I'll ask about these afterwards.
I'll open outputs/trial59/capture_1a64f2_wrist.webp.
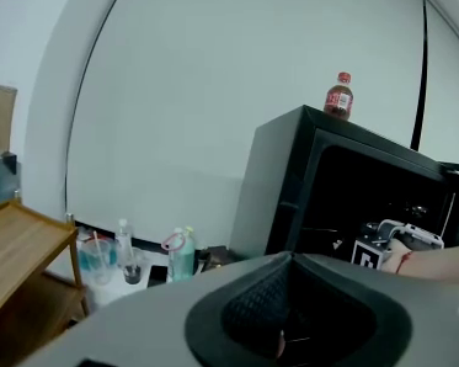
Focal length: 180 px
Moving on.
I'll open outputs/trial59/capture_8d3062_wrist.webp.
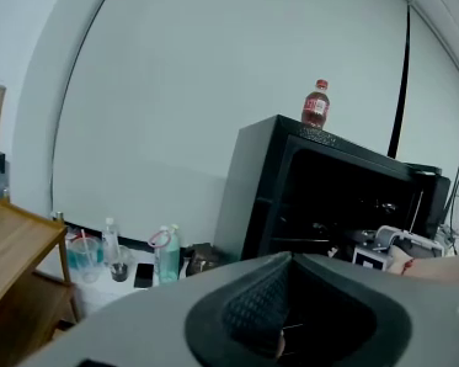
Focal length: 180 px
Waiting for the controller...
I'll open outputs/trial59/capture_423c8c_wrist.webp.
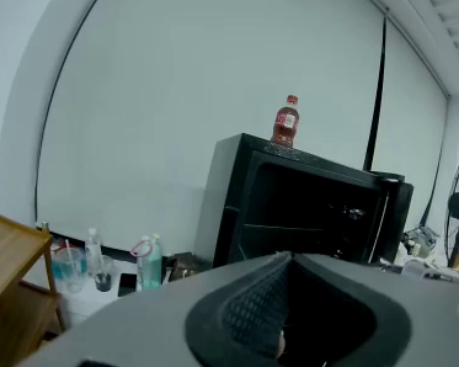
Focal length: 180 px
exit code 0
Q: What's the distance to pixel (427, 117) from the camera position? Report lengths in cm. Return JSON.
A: {"answer_cm": 118.5}
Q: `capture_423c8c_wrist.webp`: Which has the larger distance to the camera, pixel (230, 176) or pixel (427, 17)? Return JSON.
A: {"answer": "pixel (427, 17)"}
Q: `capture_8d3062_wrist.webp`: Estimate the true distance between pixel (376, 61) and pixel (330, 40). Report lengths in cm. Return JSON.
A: {"answer_cm": 36.9}
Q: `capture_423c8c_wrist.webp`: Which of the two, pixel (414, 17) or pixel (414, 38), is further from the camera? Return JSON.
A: {"answer": "pixel (414, 38)"}
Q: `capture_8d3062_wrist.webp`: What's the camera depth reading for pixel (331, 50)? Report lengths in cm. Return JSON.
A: {"answer_cm": 68.7}
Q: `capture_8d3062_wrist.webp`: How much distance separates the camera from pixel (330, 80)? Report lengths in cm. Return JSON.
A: {"answer_cm": 72.3}
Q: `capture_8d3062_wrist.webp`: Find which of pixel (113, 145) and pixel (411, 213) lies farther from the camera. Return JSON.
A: {"answer": "pixel (113, 145)"}
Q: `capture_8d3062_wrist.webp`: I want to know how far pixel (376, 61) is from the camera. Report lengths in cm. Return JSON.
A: {"answer_cm": 71.9}
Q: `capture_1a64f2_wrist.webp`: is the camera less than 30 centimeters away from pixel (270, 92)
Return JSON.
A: {"answer": false}
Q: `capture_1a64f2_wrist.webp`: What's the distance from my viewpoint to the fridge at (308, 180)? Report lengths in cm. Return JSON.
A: {"answer_cm": 18.8}
